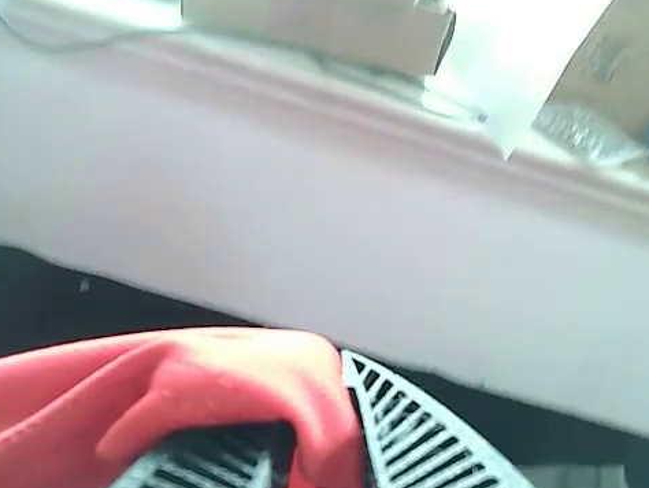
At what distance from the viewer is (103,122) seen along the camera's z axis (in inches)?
21.55

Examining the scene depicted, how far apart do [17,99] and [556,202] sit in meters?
0.461

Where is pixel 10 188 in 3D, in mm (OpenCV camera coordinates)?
(-292, -51, 604)

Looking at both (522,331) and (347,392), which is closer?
(347,392)

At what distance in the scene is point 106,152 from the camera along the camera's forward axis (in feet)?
1.851

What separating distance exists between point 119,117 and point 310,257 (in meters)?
0.203

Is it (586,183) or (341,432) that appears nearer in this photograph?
(341,432)

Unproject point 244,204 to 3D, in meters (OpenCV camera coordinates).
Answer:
(-0.072, -0.035, 0.569)

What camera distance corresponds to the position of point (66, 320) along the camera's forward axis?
573 millimetres

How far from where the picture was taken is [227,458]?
3.94 inches

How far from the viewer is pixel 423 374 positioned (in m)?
0.614

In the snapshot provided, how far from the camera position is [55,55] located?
1.701 feet

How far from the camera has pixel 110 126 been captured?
0.549 metres

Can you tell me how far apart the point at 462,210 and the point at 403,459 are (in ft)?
1.459

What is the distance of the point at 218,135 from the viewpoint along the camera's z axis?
53.1 cm

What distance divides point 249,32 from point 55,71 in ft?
0.533

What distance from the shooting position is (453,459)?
9.6 cm

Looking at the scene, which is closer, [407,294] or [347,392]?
[347,392]

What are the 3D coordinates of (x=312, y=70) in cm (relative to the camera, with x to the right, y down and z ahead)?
(-0.9, -13.6, 49.2)

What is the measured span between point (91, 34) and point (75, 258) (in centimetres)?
22.7

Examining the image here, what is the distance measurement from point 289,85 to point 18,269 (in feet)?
1.062
